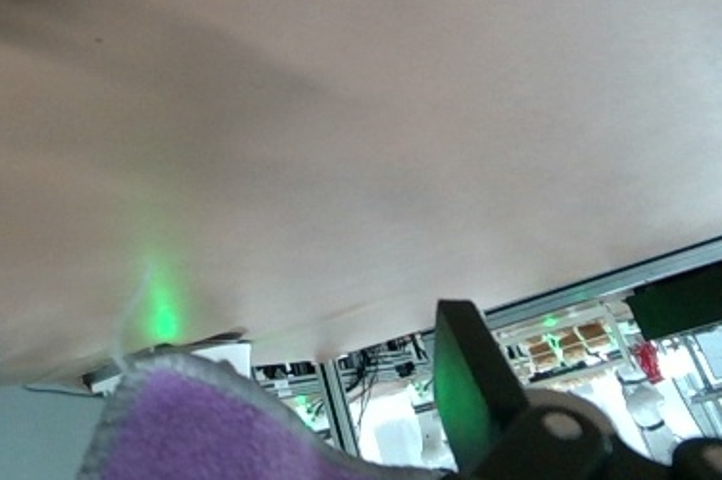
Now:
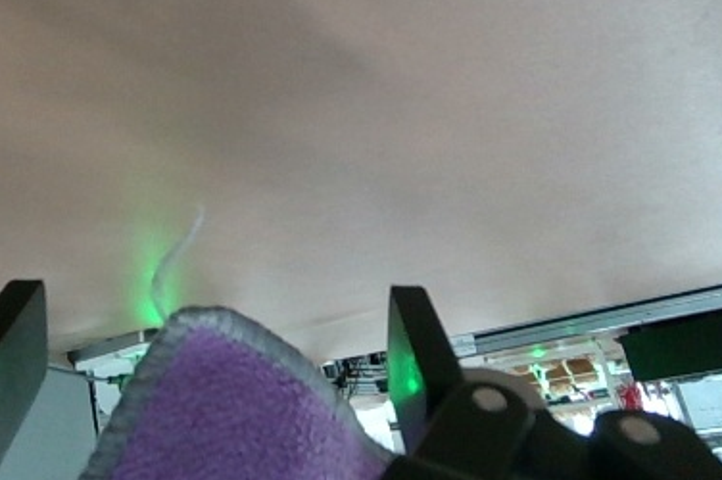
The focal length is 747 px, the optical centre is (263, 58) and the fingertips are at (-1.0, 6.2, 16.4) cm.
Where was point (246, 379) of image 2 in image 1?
[203, 410]
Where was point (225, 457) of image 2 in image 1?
out of view
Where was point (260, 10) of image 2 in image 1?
[208, 51]
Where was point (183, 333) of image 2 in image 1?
[141, 377]
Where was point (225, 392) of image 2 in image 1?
[185, 424]
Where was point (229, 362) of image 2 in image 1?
[186, 397]
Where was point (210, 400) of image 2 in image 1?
[171, 433]
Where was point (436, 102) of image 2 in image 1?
[397, 109]
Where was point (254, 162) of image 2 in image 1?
[231, 182]
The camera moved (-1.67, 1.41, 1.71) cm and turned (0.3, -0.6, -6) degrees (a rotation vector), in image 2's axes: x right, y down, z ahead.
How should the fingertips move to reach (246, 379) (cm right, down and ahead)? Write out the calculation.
In image 1: (203, 410)
Lens distortion: small
Without the rotation = (203, 410) rotated by (-0.3, 0.6, 6) degrees = (174, 407)
Disparity in x = 174 - 246 = -72 px
Pixels from centre = 174 - 263 = -89 px
Depth = (focal length · move right - pixels from centre · move ahead) / disparity = (747 · (-1.67) - (-89) · 1.71) / (-72) = (-1247.49 - (-152.19)) / (-72) = -1095.3 / (-72) = 15.2 cm
Right of the camera = (x - centre x) · depth / focal length = (246 - 263) · 15.2 / 747 = -0.3 cm
Down from the camera = (y - centre y) · depth / focal length = (379 - 58) · 15.2 / 747 = 6.5 cm
Offset = (right, down, depth) - fingertips = (-0.3, 6.5, 15.2) - (-1.0, 6.2, 16.4) = (0.7, 0.3, -1.2) cm
Between the fingers? yes
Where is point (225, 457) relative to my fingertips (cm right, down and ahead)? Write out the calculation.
In image 1: out of view, so can't triangulate
Depth by eye ≈ 14.6 cm
Right of the camera = (x - centre x) · depth / focal length = (225 - 263) · 14.6 / 747 = -0.7 cm
Down from the camera = (y - centre y) · depth / focal length = (457 - 58) · 14.6 / 747 = 7.8 cm
Offset = (right, down, depth) - fingertips = (-0.7, 7.8, 14.6) - (-1.0, 6.2, 16.4) = (0.3, 1.6, -1.8) cm
Between the fingers? maybe
